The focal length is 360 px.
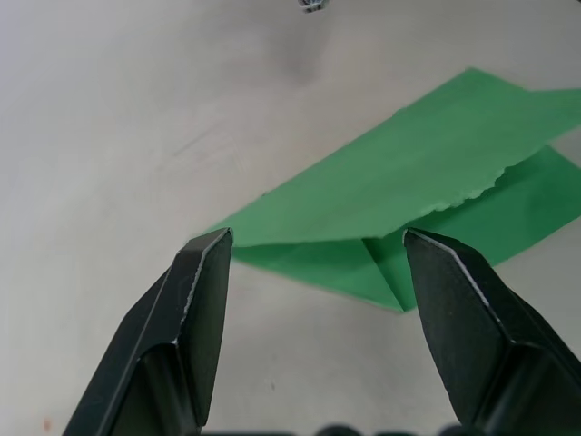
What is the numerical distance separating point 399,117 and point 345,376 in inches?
4.23

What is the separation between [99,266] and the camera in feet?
0.578

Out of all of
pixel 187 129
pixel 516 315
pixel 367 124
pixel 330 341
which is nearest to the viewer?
pixel 516 315

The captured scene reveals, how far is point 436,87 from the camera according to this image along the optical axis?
6.14 inches

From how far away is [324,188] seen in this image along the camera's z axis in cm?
14.9

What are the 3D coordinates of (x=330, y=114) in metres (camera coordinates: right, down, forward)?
(0.019, -0.048, 0.167)

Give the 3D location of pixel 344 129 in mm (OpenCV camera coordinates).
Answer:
(24, -40, 162)

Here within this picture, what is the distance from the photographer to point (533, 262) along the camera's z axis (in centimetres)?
11.9

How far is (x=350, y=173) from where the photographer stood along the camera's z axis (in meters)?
0.146

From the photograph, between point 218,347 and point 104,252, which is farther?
point 104,252

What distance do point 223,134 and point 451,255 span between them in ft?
0.449

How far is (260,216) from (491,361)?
11.0 cm

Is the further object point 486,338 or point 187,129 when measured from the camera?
point 187,129

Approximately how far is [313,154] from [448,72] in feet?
0.228

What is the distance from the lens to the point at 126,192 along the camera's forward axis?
7.47 inches

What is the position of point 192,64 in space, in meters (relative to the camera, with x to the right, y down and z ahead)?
(-0.058, -0.091, 0.210)

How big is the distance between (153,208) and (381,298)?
0.119 metres

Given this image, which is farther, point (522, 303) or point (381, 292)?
point (381, 292)

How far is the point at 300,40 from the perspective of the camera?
0.622 ft

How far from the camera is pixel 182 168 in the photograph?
0.183 meters

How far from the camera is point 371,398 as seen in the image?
0.362ft

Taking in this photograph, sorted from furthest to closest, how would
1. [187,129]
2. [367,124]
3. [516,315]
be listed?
[187,129] > [367,124] > [516,315]

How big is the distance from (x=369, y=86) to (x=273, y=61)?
0.184 feet
